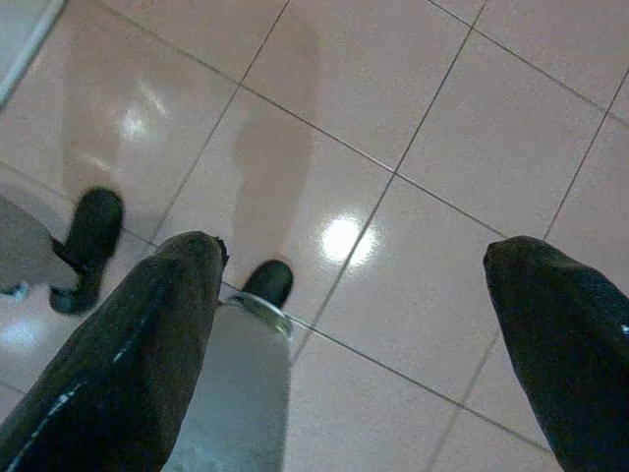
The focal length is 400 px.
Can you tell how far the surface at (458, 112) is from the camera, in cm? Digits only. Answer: 67.0
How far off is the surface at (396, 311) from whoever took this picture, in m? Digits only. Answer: 0.652
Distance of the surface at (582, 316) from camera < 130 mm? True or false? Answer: True.
